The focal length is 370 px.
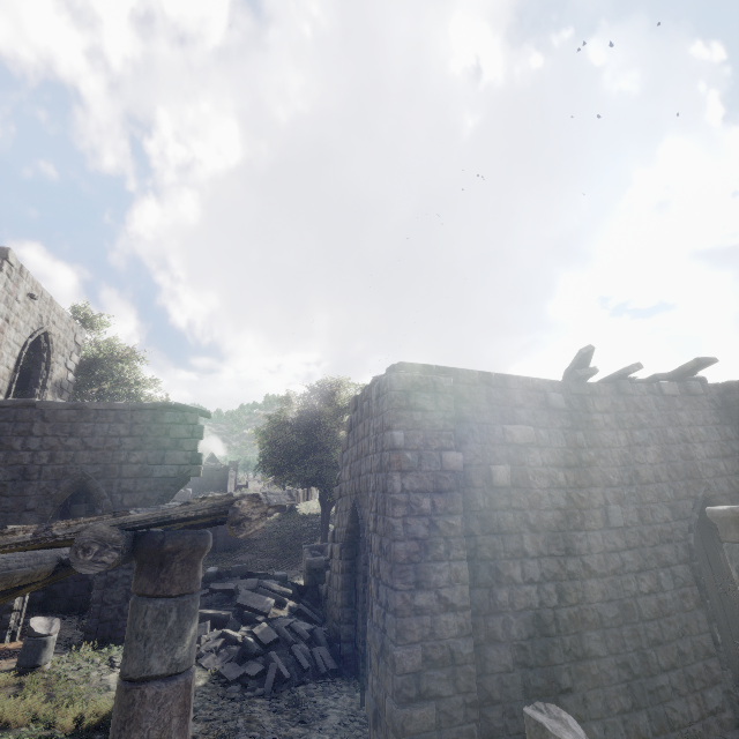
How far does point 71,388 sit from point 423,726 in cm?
1740

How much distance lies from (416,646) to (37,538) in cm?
528

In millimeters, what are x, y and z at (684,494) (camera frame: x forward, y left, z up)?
(8602, -7325, -2916)

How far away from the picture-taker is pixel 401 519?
6.11 meters

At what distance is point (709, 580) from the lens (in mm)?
9000

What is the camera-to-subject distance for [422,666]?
5.52 meters

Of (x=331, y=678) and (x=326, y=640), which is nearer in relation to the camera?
(x=331, y=678)

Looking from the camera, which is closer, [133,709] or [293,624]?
[133,709]

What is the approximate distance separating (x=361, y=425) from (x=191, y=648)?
684cm

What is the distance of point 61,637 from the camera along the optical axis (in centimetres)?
1002

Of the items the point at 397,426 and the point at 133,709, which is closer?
the point at 133,709

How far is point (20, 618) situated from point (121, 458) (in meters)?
4.33

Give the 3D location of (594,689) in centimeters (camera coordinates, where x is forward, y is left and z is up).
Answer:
(641, -390, -556)

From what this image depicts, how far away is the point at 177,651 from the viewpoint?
2707 mm

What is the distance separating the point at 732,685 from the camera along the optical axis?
285 inches

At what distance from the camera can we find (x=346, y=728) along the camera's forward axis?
6.71m

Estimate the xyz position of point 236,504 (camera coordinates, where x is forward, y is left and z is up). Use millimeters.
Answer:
(2750, 993, -1001)

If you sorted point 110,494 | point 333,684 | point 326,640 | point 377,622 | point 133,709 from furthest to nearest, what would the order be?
point 110,494 → point 326,640 → point 333,684 → point 377,622 → point 133,709

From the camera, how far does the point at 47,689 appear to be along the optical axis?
696 centimetres

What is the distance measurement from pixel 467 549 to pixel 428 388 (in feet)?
9.64

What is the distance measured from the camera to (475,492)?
7008 mm

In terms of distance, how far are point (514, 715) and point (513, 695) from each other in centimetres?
26

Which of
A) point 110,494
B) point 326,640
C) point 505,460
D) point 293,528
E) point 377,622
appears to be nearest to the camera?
point 377,622
